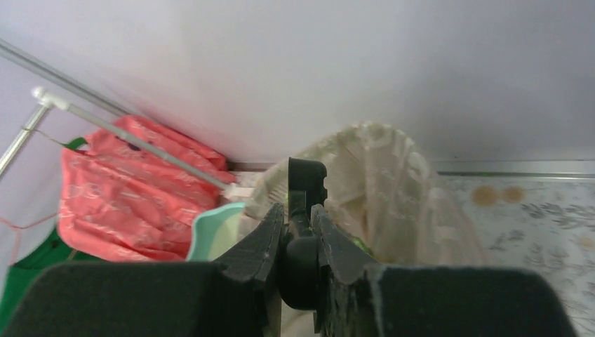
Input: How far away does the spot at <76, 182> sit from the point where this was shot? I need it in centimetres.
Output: 67.3
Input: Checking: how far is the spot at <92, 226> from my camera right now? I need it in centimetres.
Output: 65.7
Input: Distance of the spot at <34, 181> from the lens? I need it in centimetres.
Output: 77.0
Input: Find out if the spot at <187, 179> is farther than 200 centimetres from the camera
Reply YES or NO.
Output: NO
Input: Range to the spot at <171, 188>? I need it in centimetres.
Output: 85.0
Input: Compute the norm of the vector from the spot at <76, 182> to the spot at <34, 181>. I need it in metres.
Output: 0.205
